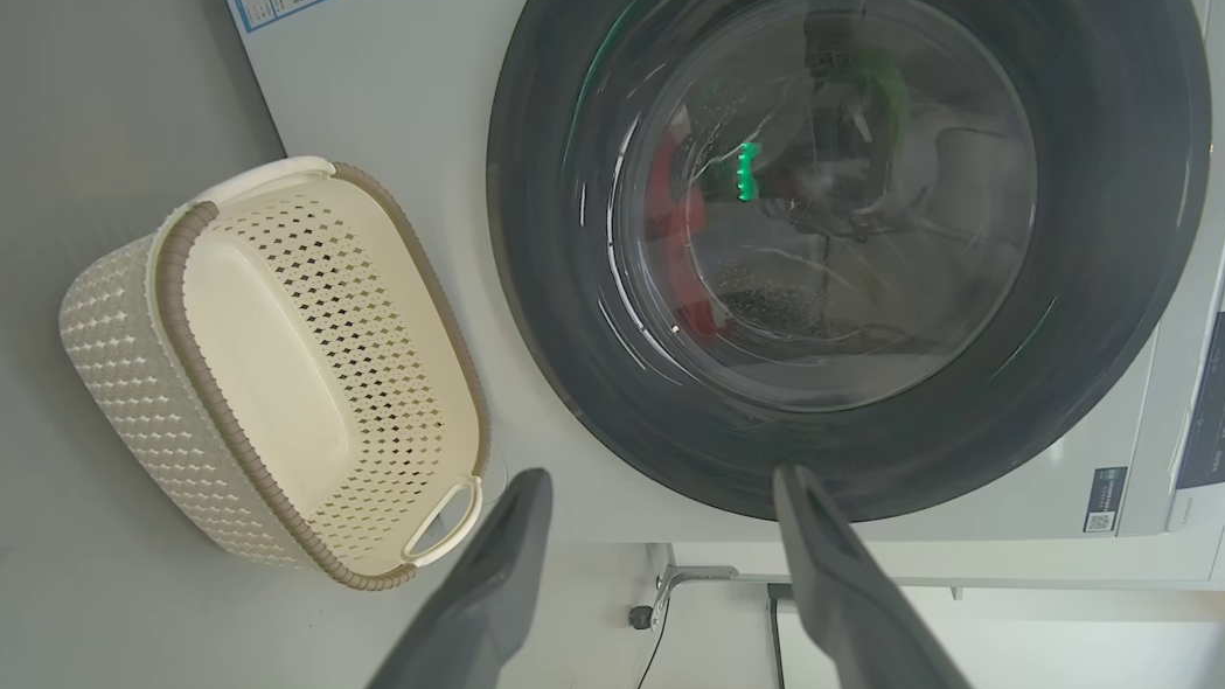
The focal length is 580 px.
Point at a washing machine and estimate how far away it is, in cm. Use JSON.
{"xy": [893, 229], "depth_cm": 41.4}
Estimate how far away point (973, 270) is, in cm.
40.1
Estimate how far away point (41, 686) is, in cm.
30.4
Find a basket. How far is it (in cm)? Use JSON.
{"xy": [260, 338], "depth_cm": 43.3}
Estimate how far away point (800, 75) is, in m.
0.39
